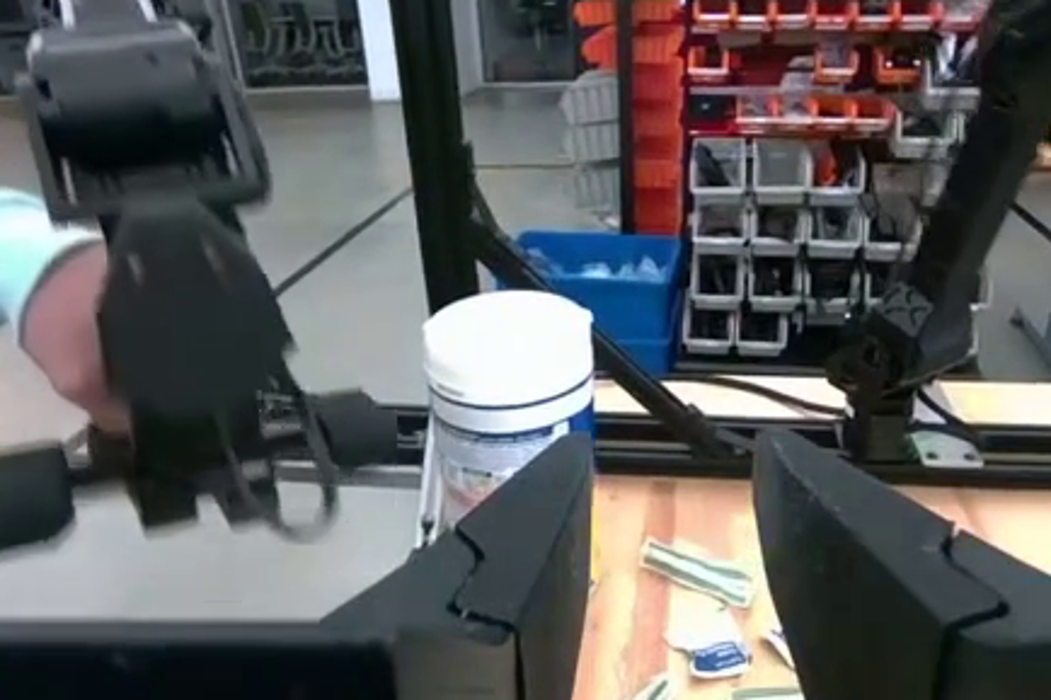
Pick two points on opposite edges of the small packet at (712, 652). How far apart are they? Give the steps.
Actual span ≈ 4.0 cm
Endpoints: (697, 623), (726, 677)
Span in the image = √((726 - 697)² + (677 - 623)²) = 61 px
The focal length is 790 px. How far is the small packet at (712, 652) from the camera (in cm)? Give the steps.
Depth = focal length × actual span / span in the image = 790 × 4.0 / 61 = 51.8 cm
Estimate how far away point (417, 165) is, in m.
0.596
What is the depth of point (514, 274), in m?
0.624
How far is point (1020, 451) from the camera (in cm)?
68.3
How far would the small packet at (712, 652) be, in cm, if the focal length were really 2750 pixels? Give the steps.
Depth = focal length × actual span / span in the image = 2750 × 4.0 / 61 = 180.3 cm
